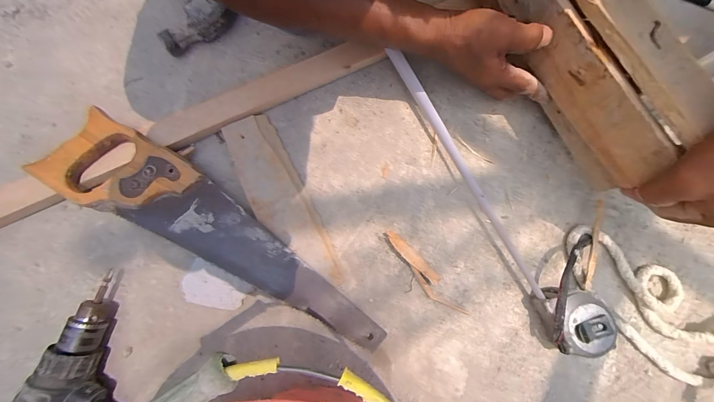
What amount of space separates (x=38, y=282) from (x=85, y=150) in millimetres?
158

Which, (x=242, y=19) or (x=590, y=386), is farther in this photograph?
(x=242, y=19)

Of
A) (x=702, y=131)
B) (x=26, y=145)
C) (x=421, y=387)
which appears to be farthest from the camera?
(x=26, y=145)

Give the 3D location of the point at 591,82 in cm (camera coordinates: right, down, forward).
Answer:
(21.9, -11.1, 28.0)

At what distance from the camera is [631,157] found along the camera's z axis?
277 mm

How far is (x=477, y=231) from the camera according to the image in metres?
0.348

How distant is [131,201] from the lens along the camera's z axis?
1.034ft

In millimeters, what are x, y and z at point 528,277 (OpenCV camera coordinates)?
(182, 81, 319)

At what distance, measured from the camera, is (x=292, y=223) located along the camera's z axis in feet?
1.095

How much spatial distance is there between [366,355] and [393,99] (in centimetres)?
30.2

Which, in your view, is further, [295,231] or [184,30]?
[184,30]

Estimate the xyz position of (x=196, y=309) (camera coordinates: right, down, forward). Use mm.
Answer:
(-176, 119, 328)

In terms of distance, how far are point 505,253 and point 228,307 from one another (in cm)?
31.1

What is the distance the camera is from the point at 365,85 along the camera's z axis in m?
0.385

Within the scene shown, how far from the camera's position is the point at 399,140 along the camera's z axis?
0.370 meters

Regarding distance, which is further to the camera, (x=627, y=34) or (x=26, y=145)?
(x=26, y=145)

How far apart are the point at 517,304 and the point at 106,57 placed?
0.592 m

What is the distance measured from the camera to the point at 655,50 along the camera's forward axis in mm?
246

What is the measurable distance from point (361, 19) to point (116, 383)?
0.438m

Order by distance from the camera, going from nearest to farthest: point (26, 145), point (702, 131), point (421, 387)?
1. point (702, 131)
2. point (421, 387)
3. point (26, 145)

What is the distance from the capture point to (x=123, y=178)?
12.49 inches

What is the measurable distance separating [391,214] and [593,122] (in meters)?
0.220

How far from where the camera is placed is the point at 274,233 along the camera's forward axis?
0.331 m
